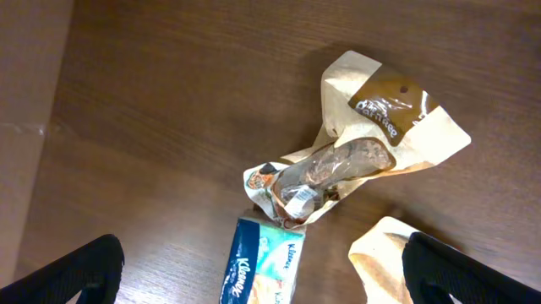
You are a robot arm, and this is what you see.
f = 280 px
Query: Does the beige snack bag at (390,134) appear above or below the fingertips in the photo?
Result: In the photo, the beige snack bag at (390,134) is above the fingertips.
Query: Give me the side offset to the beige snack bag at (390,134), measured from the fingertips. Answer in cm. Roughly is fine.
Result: Roughly 12cm right for the beige snack bag at (390,134).
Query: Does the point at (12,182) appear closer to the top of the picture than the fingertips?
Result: Yes.
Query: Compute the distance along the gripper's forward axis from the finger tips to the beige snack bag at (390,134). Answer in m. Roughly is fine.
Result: 0.19m.
